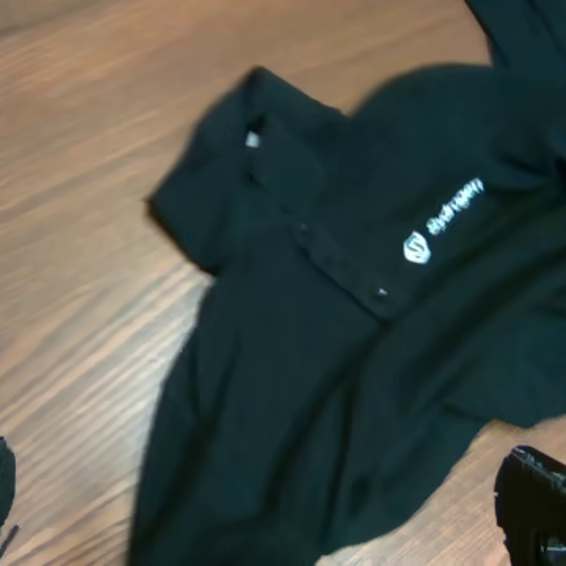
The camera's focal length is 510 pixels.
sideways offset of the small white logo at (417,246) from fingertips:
Right 12.2 centimeters.
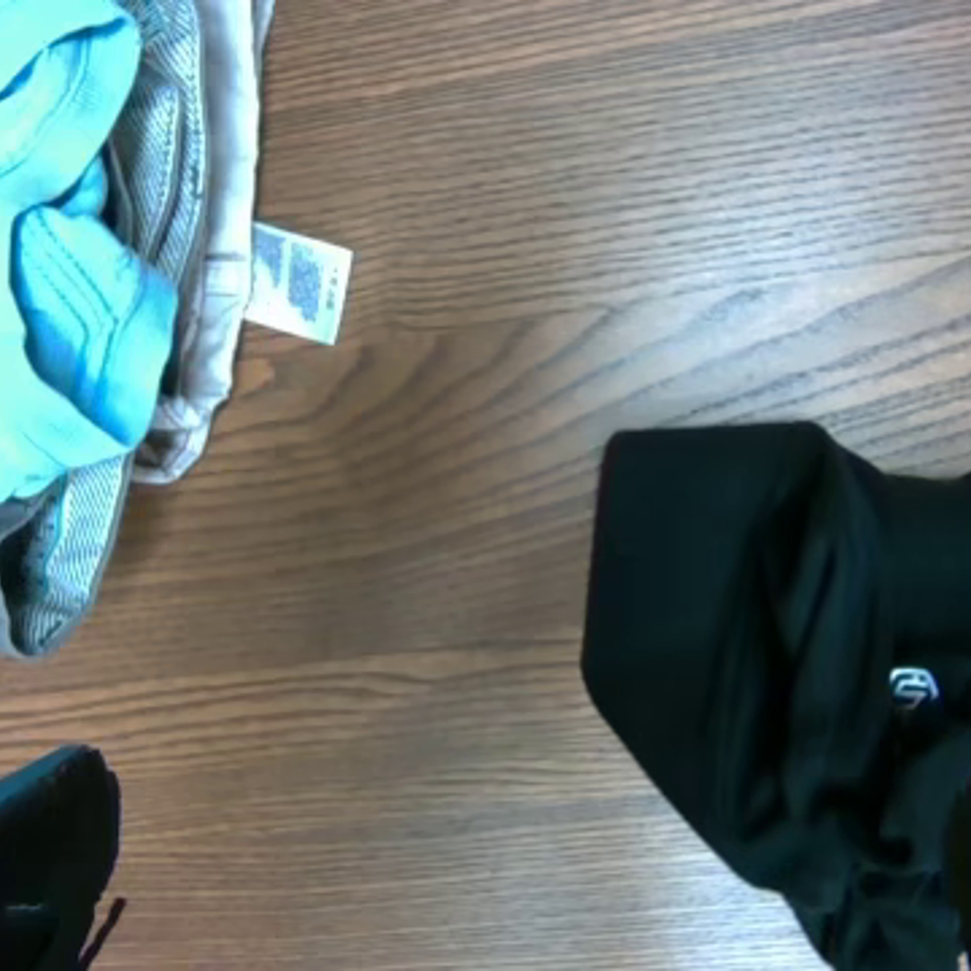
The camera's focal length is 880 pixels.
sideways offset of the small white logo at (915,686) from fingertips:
Right 11.7 centimeters.
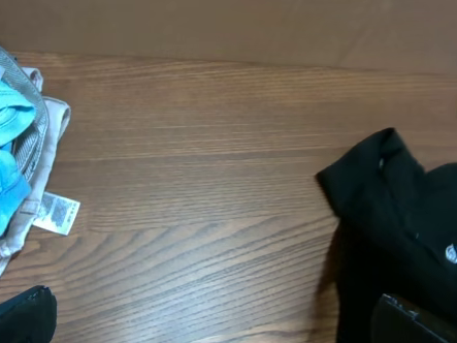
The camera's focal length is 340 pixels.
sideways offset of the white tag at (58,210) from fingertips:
Left 16.3 centimeters.
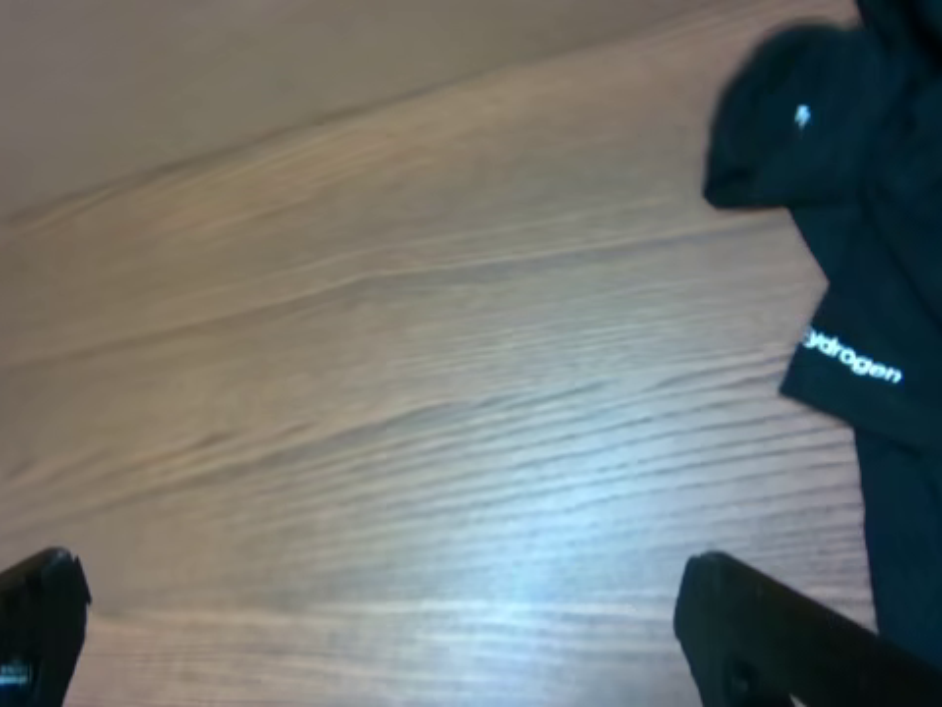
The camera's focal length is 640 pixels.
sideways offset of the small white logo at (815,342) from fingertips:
Right 23.4 centimeters.
